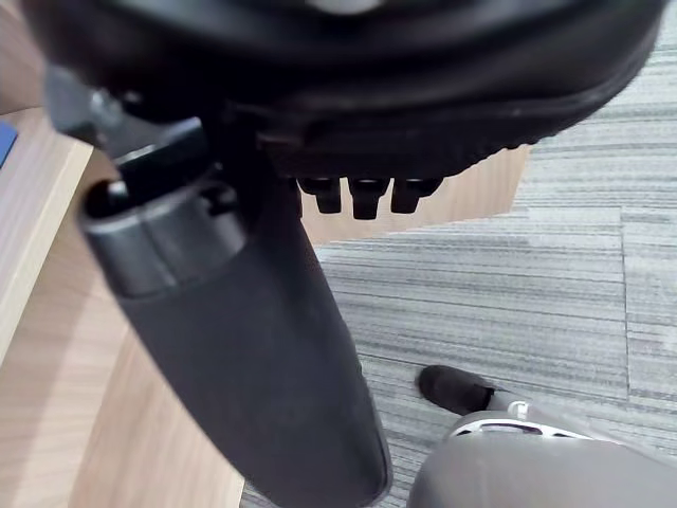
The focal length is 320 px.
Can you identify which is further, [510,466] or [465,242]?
[465,242]

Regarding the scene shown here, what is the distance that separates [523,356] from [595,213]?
0.29 metres

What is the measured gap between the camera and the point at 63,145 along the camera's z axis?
0.32m

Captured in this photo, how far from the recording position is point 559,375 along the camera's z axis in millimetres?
505

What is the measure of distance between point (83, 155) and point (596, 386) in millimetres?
735

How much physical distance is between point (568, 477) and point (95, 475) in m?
0.86

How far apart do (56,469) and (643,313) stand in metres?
1.08

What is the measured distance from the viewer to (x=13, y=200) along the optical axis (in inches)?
12.70

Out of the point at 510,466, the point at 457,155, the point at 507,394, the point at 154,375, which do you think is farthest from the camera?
the point at 154,375

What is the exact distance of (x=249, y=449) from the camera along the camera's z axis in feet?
0.21

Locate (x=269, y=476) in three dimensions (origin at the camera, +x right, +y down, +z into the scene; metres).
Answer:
(-0.016, 0.046, 0.068)

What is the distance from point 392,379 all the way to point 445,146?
0.58 m

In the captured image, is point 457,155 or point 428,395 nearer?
point 457,155

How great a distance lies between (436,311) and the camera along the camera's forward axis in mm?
600

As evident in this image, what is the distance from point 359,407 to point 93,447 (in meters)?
0.87

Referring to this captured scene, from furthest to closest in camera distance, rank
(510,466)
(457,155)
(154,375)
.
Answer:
1. (154,375)
2. (510,466)
3. (457,155)

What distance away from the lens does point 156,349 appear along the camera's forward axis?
0.05 metres

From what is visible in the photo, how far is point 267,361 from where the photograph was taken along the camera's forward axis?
0.179ft

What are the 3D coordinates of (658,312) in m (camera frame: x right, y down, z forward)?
(0.486, 0.085, 0.489)

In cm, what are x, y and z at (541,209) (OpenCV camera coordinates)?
(36.8, -9.2, 60.2)

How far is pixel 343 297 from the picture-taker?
670 millimetres

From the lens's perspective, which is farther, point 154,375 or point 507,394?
point 154,375

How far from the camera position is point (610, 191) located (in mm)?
574
